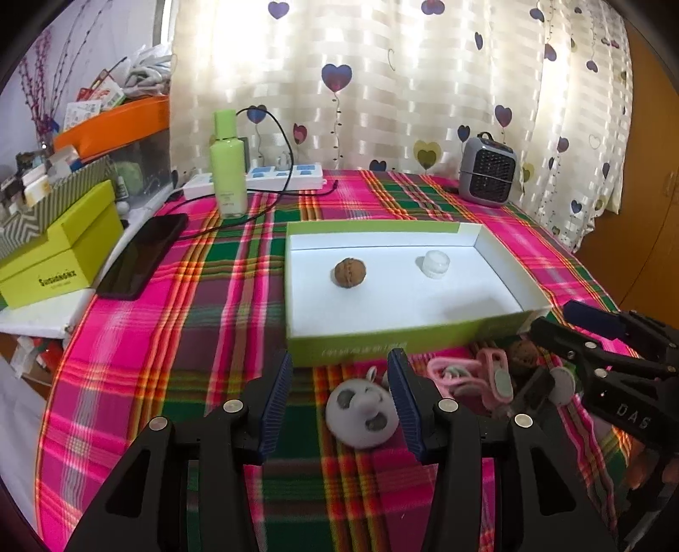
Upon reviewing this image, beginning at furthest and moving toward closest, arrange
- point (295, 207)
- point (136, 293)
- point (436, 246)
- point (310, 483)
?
point (295, 207)
point (436, 246)
point (136, 293)
point (310, 483)

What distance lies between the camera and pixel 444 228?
287 mm

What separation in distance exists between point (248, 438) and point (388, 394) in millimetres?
101

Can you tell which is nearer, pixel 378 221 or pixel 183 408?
pixel 183 408

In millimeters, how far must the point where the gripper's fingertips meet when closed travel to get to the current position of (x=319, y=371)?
53

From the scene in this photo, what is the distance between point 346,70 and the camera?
380 millimetres

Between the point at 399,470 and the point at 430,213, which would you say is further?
the point at 430,213

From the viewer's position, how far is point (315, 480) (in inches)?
4.75

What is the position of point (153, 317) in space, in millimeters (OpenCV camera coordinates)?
(-173, 27, 198)

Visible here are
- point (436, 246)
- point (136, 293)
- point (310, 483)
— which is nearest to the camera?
point (310, 483)

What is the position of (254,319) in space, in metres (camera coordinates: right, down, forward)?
(-0.070, 0.025, 0.207)

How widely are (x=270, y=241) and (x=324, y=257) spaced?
6.9 cm

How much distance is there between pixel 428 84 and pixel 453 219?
0.362 meters

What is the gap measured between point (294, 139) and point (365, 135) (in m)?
0.154

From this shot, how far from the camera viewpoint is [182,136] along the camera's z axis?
41.8 cm

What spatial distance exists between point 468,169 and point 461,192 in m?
0.050

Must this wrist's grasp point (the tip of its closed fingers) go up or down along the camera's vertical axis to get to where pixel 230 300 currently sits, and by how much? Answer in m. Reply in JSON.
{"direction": "up", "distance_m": 0.024}

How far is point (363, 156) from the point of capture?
1.728 feet

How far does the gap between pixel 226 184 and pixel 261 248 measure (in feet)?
0.366

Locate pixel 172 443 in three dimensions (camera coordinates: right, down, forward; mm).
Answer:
(-50, 46, 56)

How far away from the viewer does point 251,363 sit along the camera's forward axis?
177 mm

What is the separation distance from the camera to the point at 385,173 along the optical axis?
522mm

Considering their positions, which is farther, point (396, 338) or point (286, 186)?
point (286, 186)

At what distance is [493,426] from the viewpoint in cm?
6.6

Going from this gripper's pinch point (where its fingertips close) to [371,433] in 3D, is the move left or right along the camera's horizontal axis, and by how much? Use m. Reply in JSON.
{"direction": "right", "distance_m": 0.018}

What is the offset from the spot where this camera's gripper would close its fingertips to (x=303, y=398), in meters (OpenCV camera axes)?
(-0.023, 0.037, 0.030)

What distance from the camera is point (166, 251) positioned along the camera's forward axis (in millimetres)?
269
